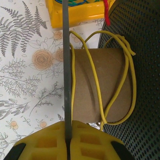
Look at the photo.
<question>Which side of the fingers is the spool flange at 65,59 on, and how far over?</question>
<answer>0.2 cm left</answer>
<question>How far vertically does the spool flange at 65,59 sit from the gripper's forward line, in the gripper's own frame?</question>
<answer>5.2 cm up</answer>
